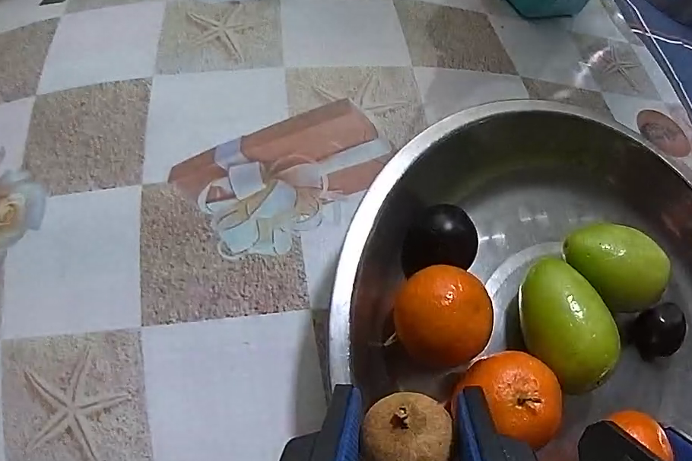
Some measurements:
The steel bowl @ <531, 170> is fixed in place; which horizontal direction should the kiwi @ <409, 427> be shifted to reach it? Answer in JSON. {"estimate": "right"}
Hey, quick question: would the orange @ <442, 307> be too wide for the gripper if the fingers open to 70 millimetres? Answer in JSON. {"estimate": false}
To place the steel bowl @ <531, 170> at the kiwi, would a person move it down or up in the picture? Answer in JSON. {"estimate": "down"}
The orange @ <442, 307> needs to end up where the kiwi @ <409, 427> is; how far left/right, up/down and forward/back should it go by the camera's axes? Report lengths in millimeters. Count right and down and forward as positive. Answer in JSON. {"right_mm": -12, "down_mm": 25, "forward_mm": -52}
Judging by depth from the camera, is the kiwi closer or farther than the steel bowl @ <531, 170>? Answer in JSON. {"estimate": "closer"}
